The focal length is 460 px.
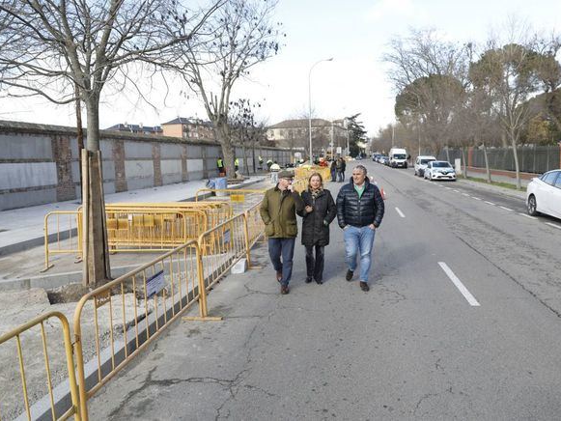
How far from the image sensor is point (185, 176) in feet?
105

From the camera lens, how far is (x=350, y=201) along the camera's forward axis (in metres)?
6.56

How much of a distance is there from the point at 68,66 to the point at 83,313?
4.06 meters

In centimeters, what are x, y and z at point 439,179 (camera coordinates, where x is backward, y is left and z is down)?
(-3244, -1133, -223)

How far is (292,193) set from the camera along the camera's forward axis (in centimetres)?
649

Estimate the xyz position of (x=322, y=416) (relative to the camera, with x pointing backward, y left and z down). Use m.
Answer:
(-3.44, -0.32, 1.54)

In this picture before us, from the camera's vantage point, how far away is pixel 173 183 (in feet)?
98.5

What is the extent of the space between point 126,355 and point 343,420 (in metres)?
2.20

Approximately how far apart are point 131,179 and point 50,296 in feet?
61.2

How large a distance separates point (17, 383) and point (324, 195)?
4337 mm

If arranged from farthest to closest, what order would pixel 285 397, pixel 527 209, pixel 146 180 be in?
pixel 146 180 → pixel 527 209 → pixel 285 397

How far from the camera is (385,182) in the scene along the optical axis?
3094 centimetres

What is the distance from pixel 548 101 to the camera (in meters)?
43.3

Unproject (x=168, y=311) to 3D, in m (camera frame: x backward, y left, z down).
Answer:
(-5.50, 1.33, 1.20)

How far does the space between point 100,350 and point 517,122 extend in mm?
23285

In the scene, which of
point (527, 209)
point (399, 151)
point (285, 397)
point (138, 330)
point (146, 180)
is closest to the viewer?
point (285, 397)

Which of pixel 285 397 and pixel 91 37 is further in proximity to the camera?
pixel 91 37

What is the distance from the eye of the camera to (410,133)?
216 feet

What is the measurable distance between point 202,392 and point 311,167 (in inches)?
1246

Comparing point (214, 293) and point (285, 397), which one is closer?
point (285, 397)

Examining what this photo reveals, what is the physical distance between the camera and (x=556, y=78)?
42644 millimetres

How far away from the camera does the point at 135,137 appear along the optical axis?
25132mm

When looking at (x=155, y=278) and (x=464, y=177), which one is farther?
(x=464, y=177)
